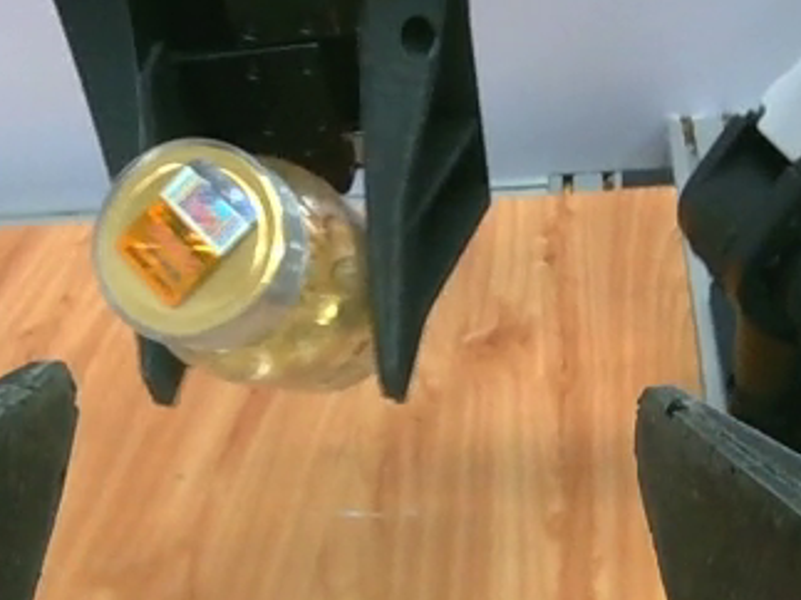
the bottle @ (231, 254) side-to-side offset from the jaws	left by 2 cm
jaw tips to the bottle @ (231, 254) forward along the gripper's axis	4 cm
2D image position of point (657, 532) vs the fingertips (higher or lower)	lower
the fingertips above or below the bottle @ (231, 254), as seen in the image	below
